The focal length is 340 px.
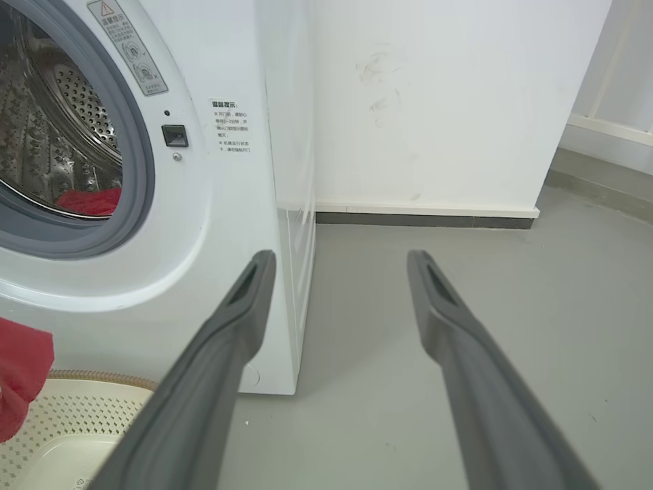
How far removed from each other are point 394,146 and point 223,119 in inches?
27.00

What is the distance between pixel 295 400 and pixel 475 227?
760mm

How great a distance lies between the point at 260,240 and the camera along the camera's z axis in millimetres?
386

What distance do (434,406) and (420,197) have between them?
1.946ft

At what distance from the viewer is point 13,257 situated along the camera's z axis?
45.5 centimetres

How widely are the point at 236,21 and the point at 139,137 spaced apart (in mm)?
157

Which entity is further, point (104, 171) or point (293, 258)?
point (104, 171)

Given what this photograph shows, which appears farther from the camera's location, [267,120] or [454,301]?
[267,120]

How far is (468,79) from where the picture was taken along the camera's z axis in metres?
0.802

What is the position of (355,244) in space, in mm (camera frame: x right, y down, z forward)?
(84, -2, 989)

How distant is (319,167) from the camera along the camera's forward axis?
967mm

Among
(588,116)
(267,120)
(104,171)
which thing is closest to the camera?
(267,120)

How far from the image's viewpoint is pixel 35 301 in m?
0.479

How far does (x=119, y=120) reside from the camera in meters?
0.329

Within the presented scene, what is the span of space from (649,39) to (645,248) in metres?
0.715

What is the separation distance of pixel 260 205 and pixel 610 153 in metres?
1.578

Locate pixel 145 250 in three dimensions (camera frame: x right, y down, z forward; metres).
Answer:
(-0.230, 0.006, 0.433)

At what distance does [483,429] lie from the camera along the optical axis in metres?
0.063

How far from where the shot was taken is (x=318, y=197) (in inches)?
40.22

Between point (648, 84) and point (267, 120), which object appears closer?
point (267, 120)

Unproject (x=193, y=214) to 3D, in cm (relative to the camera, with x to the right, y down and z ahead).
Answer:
(-15.3, -3.6, 39.0)

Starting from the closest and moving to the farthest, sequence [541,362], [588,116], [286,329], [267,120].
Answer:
[267,120] → [286,329] → [541,362] → [588,116]

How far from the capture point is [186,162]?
354 millimetres
